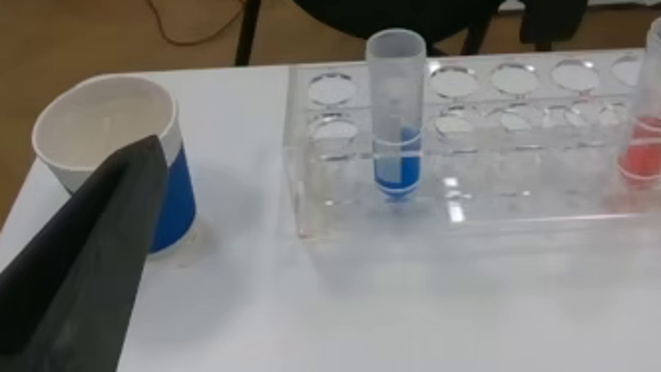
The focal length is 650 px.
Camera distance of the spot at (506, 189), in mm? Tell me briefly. Looks like 390 mm.
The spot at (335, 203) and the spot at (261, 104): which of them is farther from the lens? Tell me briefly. I think the spot at (261, 104).
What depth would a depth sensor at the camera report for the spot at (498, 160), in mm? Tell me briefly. I'd say 390 mm.
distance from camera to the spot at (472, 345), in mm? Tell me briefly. Maybe 338 mm.
